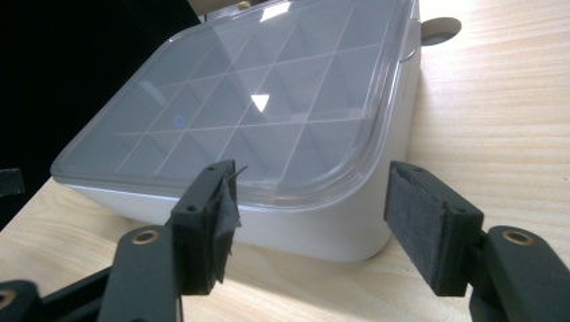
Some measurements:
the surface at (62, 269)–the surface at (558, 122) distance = 464mm.
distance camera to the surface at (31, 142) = 787mm.
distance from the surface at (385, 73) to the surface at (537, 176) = 120mm.
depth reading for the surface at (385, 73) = 160mm.
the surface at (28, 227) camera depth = 400mm.
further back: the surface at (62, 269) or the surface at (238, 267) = The surface at (62, 269).
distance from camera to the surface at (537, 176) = 181mm.
